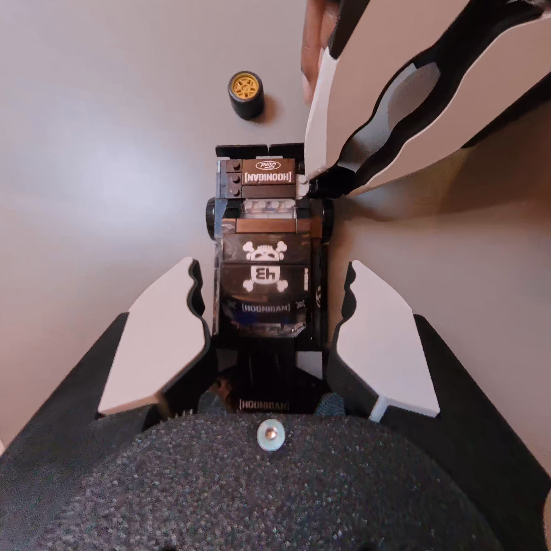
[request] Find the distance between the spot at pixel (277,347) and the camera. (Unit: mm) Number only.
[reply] 129
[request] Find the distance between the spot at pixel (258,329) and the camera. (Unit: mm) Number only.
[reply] 129
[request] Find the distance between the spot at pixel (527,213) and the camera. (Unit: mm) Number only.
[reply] 162
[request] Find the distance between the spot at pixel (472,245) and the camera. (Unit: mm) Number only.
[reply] 162
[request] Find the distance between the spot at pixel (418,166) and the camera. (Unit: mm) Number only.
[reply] 114
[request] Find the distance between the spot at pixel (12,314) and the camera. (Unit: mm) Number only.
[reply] 164
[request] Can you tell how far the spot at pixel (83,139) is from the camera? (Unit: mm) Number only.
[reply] 170
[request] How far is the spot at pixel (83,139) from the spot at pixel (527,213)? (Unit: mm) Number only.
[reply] 323
